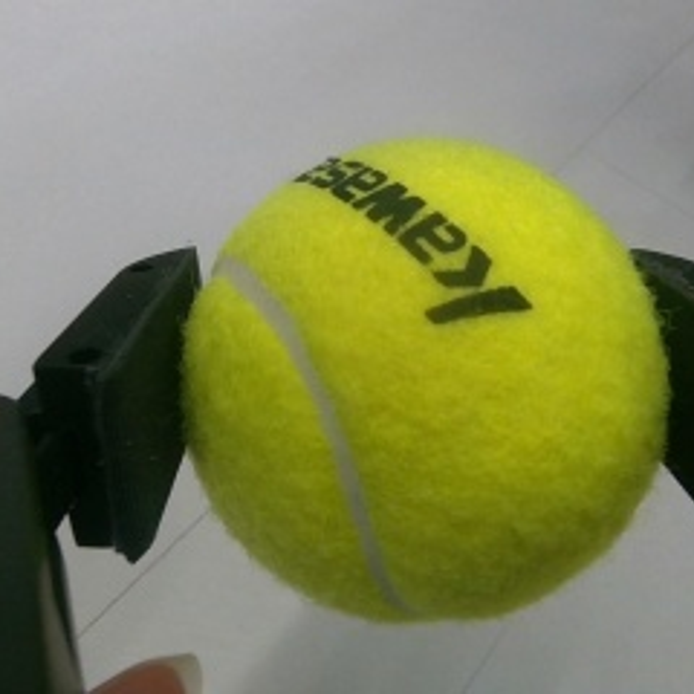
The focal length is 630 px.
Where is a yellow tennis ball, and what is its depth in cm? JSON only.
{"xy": [426, 368], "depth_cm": 7.4}
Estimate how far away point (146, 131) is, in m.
0.28
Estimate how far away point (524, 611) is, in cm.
19.6
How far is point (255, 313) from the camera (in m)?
0.08
